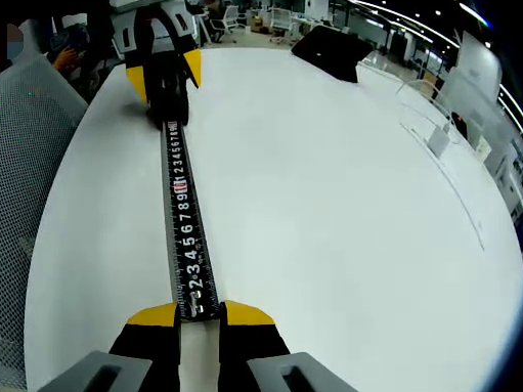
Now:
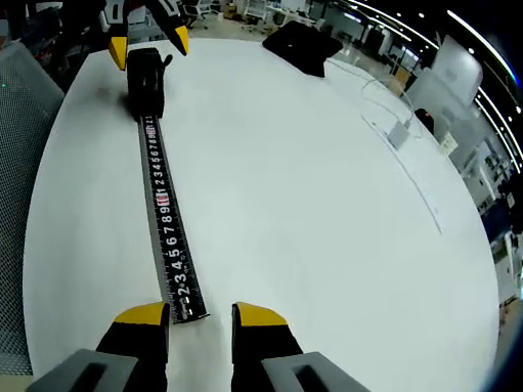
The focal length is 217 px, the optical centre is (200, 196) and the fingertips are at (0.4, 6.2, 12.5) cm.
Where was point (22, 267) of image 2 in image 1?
[28, 275]
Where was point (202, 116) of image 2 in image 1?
[230, 125]
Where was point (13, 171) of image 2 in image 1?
[29, 180]
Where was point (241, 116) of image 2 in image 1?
[272, 124]
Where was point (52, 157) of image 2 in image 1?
[70, 166]
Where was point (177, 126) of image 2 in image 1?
[204, 137]
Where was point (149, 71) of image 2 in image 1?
[169, 74]
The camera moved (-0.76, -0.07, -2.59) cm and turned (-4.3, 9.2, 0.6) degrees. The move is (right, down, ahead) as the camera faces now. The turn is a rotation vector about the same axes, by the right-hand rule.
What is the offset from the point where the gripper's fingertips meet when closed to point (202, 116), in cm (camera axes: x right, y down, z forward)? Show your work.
Same point in image 1: (230, 125)
Lens distortion: too large to triangulate
Depth ~ 27.3 cm
Right of the camera ~ 0.3 cm
Down from the camera ~ -10.7 cm
From the fingertips = (right, down, depth) - fingertips = (0.3, -10.7, 27.3) - (0.4, 6.2, 12.5) = (-0.1, -16.9, 14.8) cm
Between the fingers? no
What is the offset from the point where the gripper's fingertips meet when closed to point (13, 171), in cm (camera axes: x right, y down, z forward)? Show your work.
Same point in image 1: (29, 180)
Lens distortion: too large to triangulate
Depth ~ 19.9 cm
Right of the camera ~ -23.6 cm
Down from the camera ~ -3.2 cm
From the fingertips = (right, down, depth) - fingertips = (-23.6, -3.2, 19.9) - (0.4, 6.2, 12.5) = (-24.0, -9.4, 7.4) cm
Between the fingers? no
